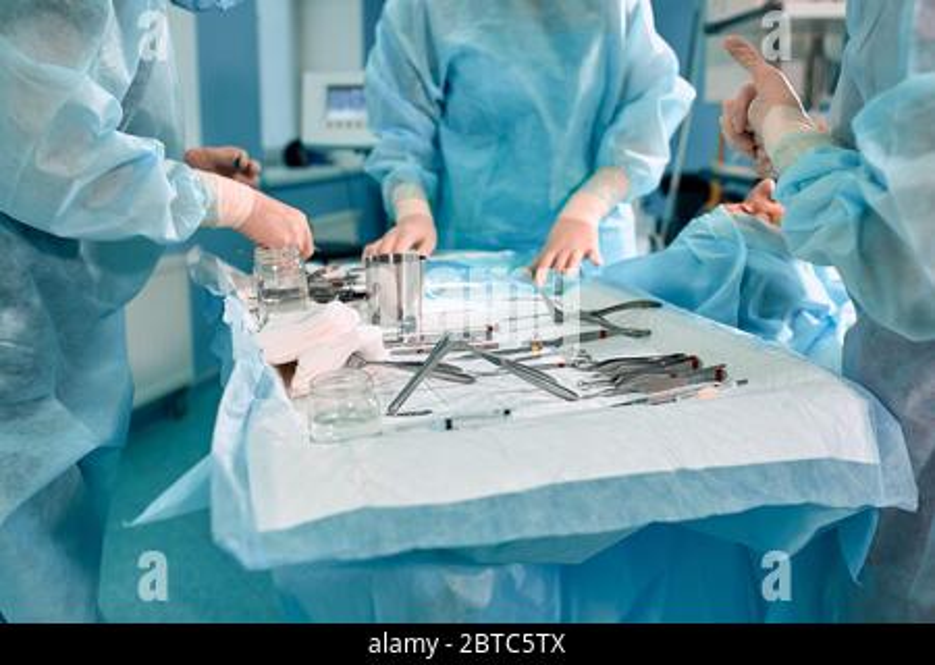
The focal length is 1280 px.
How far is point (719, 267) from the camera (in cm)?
188.4
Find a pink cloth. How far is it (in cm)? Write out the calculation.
Pixel: (306, 333)
Opposite edges: (262, 348), (358, 314)
Size in the image = √((358 − 262)² + (348 − 314)²) = 102 px
Physical size ≈ 11.9 cm
Distance from the camera = focal length × physical size ÷ size in the image = 1280 × 11.9 ÷ 102 = 149.3 cm
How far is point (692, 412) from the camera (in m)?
1.36
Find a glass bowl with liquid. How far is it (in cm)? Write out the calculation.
Pixel: (343, 408)
Opposite edges: (310, 431), (372, 385)
Size in the image = √((372 − 310)² + (431 − 385)²) = 77 px
Physical size ≈ 8.1 cm
Distance from the camera = focal length × physical size ÷ size in the image = 1280 × 8.1 ÷ 77 = 134.6 cm
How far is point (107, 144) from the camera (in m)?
1.49
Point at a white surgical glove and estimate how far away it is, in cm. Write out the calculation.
Pixel: (767, 113)
Opposite edges: (732, 38), (790, 165)
Size in the image = √((790 − 732)² + (165 − 38)²) = 140 px
Physical size ≈ 18.2 cm
Distance from the camera = focal length × physical size ÷ size in the image = 1280 × 18.2 ÷ 140 = 166.4 cm
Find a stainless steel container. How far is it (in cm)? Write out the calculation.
Pixel: (395, 291)
Opposite edges: (395, 254), (399, 333)
Size in the image = √((399 − 395)² + (333 − 254)²) = 79 px
Physical size ≈ 11.0 cm
Distance from the camera = focal length × physical size ÷ size in the image = 1280 × 11.0 ÷ 79 = 178.2 cm
